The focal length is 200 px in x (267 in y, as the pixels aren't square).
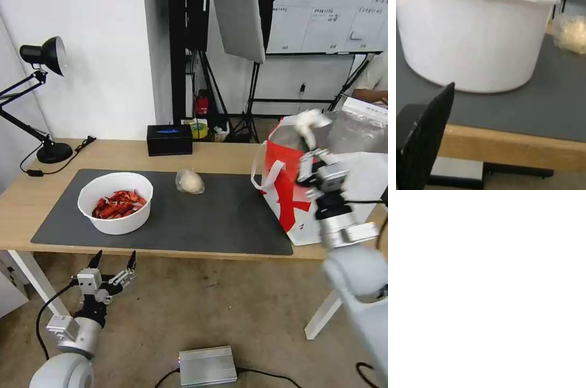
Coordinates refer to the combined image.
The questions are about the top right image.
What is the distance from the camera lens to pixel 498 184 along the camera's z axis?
3.837 ft

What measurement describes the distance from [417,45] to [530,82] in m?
0.151

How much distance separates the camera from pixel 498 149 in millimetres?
191

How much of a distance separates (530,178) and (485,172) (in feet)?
0.940

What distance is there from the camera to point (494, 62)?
215mm

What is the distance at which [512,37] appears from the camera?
0.675 feet

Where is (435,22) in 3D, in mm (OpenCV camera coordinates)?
(-53, -53, 198)

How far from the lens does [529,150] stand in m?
0.190

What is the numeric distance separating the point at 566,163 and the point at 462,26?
5.76 inches

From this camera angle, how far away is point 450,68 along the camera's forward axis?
0.218 meters

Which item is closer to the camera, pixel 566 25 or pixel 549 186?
pixel 566 25

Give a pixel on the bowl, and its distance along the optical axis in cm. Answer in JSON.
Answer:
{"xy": [473, 30], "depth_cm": 19.4}

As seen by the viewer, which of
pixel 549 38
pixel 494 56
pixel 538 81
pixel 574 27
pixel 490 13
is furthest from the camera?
pixel 549 38

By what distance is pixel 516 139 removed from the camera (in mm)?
188

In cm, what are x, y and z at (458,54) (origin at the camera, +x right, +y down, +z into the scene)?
(-3.2, -3.1, 20.8)

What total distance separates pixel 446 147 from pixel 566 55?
12.24 inches

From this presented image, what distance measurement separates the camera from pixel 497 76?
22.5 centimetres

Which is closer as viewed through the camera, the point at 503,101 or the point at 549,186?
the point at 503,101
